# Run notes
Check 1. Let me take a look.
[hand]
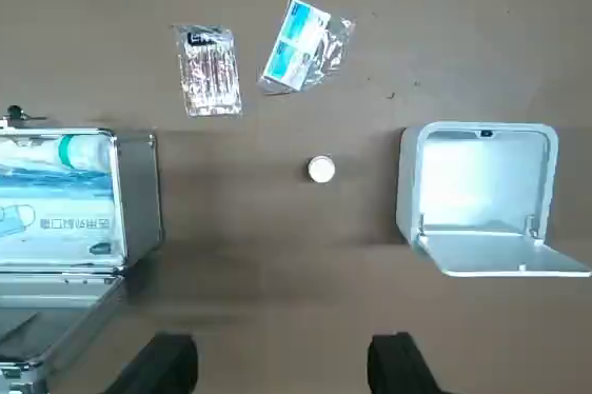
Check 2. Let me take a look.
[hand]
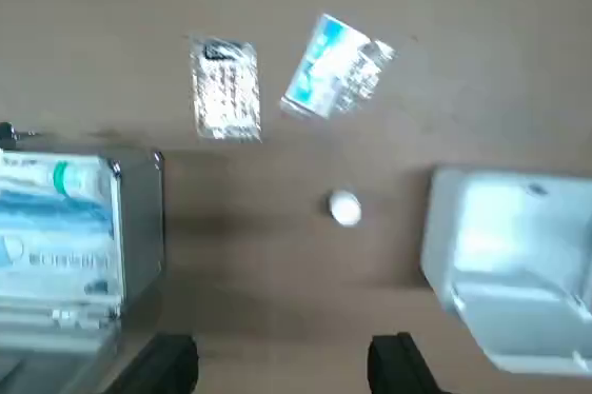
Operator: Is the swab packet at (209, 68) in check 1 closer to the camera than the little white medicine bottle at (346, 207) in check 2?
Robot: no
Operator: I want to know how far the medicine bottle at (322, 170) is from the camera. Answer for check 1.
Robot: 49.4 centimeters
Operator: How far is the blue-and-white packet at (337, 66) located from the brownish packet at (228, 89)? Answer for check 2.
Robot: 13.1 centimeters
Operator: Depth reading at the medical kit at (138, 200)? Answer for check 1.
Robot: 49.0 centimeters
